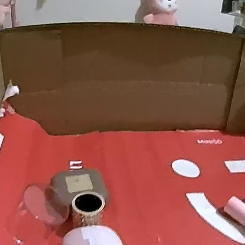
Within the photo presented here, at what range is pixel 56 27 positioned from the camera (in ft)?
0.967

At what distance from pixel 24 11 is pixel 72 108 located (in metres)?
1.067

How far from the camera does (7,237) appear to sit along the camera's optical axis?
0.638ft

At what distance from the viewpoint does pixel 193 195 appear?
0.896ft

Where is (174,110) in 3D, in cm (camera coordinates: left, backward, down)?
(-6.5, -36.6, -1.7)

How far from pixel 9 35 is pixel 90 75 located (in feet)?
0.335

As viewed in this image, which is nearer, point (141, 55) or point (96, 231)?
point (96, 231)

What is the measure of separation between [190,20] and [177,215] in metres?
1.342

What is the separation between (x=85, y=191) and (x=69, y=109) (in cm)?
12.9

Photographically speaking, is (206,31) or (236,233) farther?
(206,31)

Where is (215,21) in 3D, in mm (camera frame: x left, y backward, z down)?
(-477, -1429, -554)

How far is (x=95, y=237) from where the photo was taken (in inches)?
7.51

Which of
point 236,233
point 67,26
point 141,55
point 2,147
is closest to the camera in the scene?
point 236,233

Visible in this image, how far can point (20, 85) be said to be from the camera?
316 mm

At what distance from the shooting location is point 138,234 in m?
0.224

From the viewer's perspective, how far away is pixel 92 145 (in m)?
0.339

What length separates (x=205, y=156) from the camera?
341 millimetres
